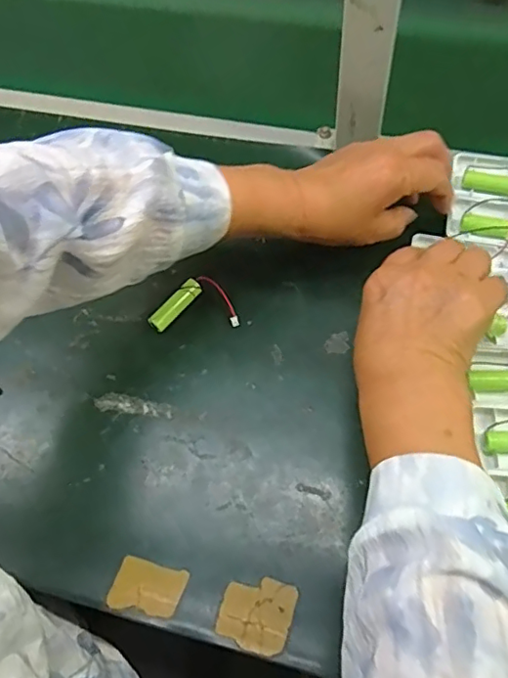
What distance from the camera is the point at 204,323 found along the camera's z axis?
441mm

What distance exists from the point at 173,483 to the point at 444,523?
202 mm

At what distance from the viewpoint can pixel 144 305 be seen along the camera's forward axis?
454mm

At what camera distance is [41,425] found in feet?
1.364

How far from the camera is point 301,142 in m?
0.524

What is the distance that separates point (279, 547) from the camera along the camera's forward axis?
36.4 cm

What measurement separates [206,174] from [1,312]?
0.152 m

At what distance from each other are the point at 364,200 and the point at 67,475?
29.0 cm

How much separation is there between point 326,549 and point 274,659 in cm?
7.2

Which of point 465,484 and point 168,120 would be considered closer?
point 465,484

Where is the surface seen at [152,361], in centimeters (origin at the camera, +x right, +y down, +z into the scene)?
(-7.9, 1.8, 43.2)

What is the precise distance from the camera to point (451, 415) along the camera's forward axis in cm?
29.7

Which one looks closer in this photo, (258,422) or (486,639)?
(486,639)

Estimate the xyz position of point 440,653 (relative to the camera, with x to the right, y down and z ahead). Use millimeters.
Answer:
(73, 123, 214)

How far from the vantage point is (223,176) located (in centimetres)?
37.3

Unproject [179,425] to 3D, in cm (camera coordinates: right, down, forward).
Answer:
(-5.5, 6.4, 40.7)

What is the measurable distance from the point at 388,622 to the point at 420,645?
18mm

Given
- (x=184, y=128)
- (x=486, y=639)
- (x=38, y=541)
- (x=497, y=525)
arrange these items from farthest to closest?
1. (x=184, y=128)
2. (x=38, y=541)
3. (x=497, y=525)
4. (x=486, y=639)

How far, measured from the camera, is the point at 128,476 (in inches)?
15.52

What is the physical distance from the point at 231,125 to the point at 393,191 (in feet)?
0.713

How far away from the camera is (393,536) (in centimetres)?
25.9

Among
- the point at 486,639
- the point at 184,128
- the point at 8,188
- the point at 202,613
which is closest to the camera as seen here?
the point at 486,639

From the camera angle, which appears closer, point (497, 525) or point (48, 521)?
point (497, 525)
